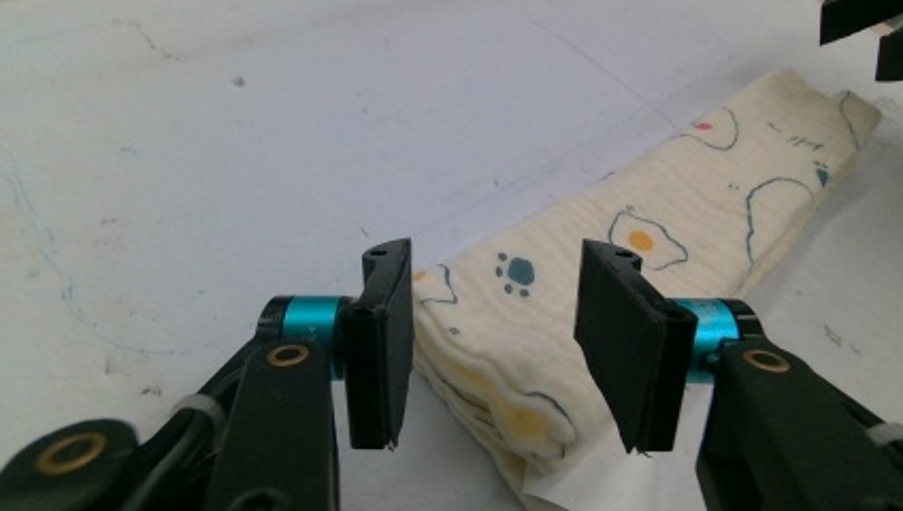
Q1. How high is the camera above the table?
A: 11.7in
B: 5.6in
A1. B

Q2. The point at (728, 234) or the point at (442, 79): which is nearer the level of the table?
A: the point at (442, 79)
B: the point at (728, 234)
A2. A

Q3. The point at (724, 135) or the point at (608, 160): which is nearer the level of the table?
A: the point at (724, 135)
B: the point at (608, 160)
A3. B

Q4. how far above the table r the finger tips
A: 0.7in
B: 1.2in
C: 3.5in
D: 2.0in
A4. D

